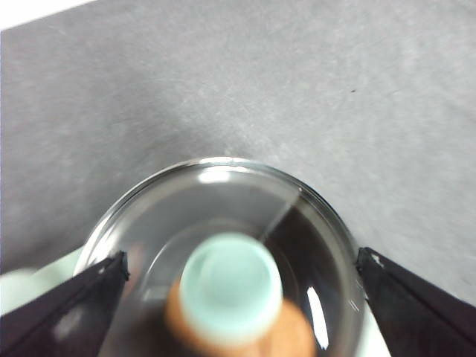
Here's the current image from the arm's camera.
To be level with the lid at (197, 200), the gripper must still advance 8.8 cm.
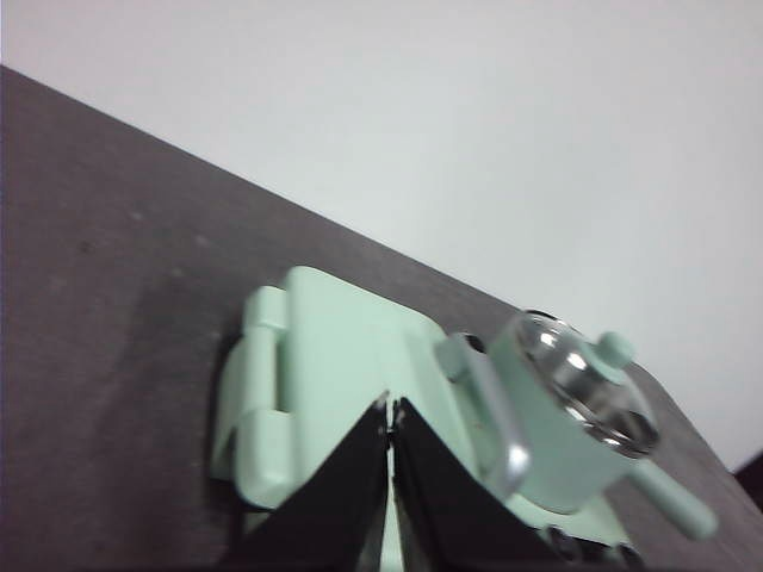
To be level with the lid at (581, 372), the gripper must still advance 29.5 cm.
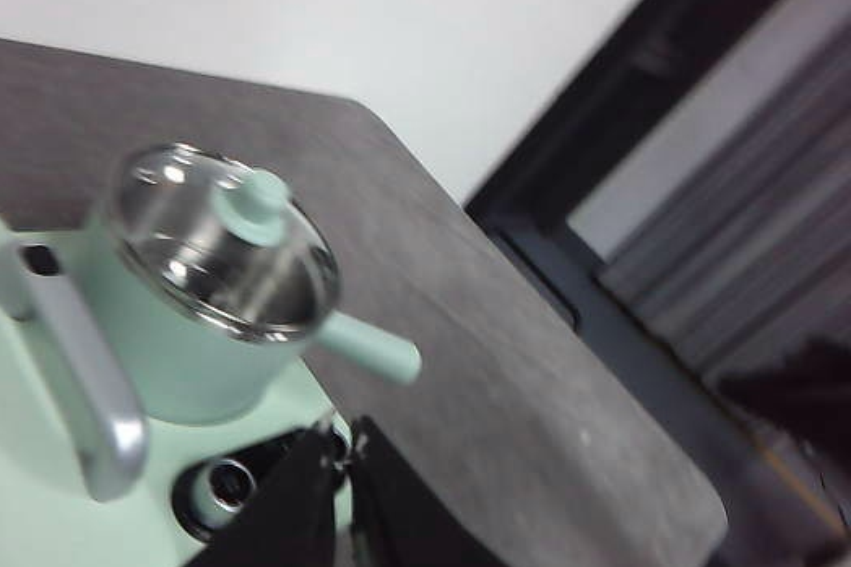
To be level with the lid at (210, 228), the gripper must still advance 29.9 cm.
